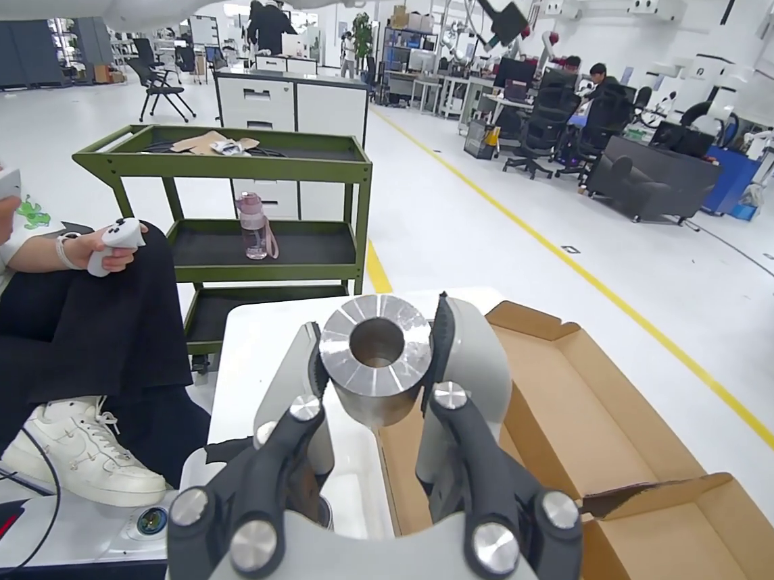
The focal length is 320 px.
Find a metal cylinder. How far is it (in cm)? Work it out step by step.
Location: (377, 388)
Edge pixels: (332, 380), (429, 335)
Size in the image = √((429 - 332)² + (380 - 335)²) = 107 px
Actual size ≈ 3.6 cm
Depth = focal length × actual size / size in the image = 320 × 3.6 / 107 = 10.8 cm
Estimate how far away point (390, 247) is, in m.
2.094
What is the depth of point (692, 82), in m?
2.563
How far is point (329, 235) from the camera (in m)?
1.272
